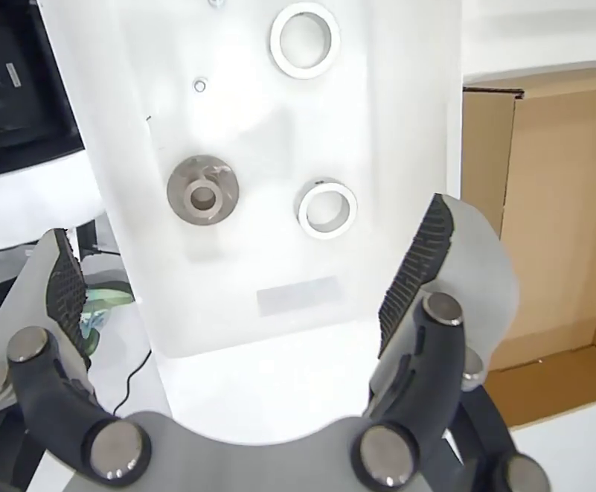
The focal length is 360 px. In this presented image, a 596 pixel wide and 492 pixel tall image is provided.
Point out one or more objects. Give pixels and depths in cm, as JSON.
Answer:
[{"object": "tiny washer", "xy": [199, 84], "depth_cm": 24.2}, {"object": "grey flanged hub", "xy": [202, 194], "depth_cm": 27.3}]

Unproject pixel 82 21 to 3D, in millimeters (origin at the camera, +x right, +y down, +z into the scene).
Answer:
(-146, -149, 208)

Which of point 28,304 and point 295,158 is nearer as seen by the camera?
point 28,304

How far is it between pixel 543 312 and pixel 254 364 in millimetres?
318

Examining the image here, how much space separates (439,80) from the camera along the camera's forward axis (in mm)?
280

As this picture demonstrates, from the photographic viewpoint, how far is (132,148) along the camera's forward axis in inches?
9.88

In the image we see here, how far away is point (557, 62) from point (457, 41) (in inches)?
3.85

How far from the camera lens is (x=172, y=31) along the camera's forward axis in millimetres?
223

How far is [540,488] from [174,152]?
0.860ft

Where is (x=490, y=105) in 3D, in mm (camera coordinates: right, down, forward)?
(131, -96, 250)

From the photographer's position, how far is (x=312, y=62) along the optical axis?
0.830 ft

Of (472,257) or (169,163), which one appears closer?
(472,257)

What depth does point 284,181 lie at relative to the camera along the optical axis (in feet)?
0.946

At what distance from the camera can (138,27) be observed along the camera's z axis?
0.217 metres

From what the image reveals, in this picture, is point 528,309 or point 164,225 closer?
point 164,225

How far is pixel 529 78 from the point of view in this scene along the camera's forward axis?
0.887ft

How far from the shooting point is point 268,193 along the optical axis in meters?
0.291

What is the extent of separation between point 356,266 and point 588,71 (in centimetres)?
24.5
